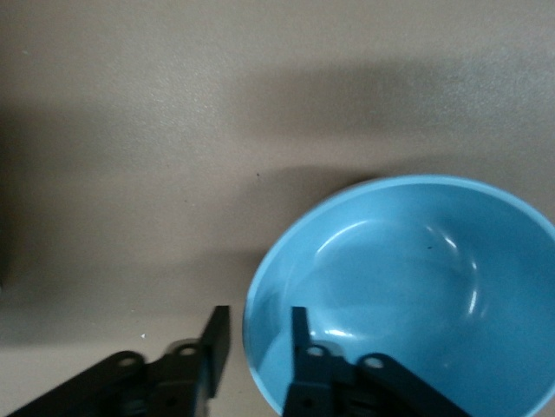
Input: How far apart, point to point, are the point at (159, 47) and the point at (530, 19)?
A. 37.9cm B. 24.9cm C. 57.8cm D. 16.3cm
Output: D
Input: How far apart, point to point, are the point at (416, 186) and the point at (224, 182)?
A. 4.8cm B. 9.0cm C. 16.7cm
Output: B
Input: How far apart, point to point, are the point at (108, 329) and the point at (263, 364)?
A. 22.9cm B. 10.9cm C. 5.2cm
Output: B
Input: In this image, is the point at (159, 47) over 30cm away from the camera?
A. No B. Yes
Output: A
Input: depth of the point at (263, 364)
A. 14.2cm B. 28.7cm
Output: A
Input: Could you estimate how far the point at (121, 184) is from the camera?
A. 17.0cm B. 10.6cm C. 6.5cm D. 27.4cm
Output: A
